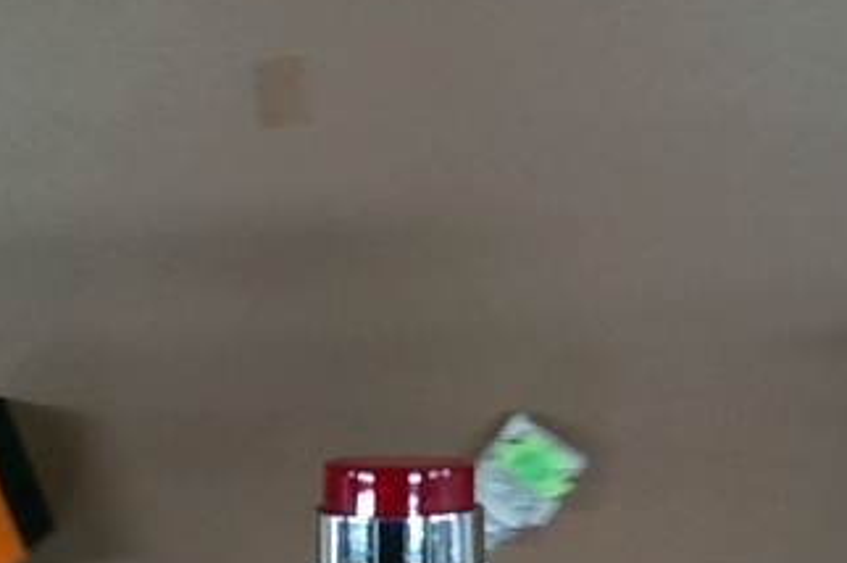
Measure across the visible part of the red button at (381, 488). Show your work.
Actual span ~ 2.4 cm
Opposite edges: (324, 488), (474, 488)
Apparent span = 474 - 324 = 150 px
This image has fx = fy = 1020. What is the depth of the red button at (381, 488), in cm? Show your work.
Depth = focal length * actual span / apparent span = 1020 * 2.4 / 150 = 16.3 cm
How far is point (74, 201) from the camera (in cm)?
47.8
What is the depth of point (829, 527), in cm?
47.7
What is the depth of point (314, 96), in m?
0.455
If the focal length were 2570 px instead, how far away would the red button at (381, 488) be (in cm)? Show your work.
Depth = focal length * actual span / apparent span = 2570 * 2.4 / 150 = 41.1 cm
